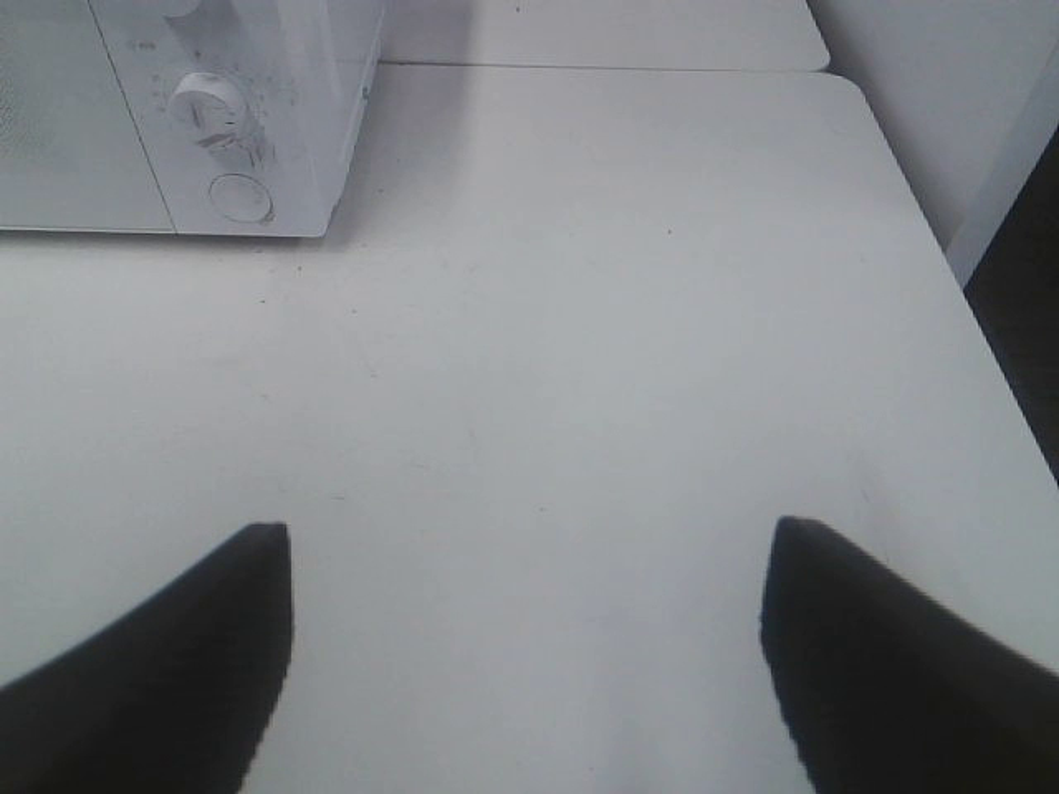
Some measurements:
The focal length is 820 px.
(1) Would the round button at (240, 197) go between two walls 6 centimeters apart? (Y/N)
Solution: Y.
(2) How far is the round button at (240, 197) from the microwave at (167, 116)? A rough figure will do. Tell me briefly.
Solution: They're about 6 centimeters apart.
